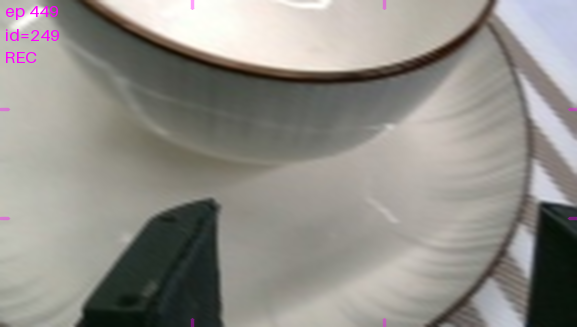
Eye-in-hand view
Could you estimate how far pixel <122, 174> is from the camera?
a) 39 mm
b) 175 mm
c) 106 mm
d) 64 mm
b
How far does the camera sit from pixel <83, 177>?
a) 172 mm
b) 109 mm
a
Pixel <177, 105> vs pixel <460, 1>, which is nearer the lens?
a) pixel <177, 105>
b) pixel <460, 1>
a
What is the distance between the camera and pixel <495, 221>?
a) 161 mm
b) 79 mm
a
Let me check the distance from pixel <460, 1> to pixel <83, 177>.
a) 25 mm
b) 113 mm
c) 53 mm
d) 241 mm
b
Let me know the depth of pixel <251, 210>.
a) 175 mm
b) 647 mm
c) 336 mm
a
